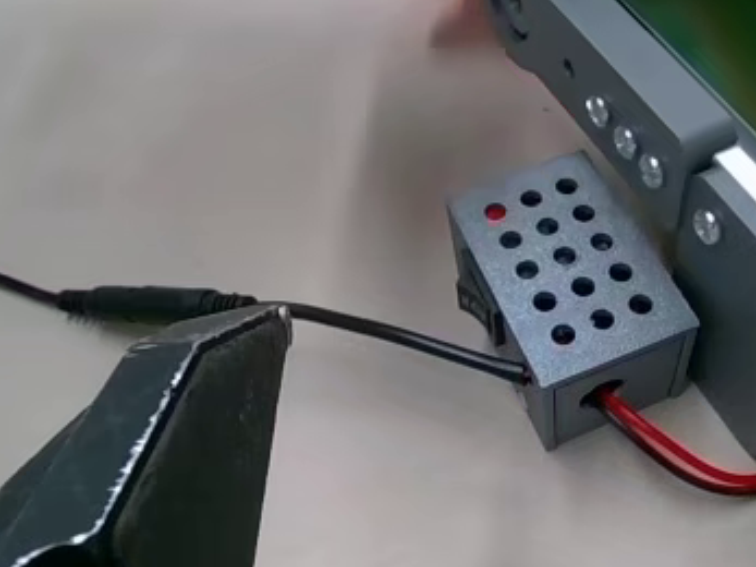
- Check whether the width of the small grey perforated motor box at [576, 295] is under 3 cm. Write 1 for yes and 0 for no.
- 0
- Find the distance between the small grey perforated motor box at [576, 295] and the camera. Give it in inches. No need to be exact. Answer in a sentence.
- The small grey perforated motor box at [576, 295] lies at roughly 8 in from the camera.
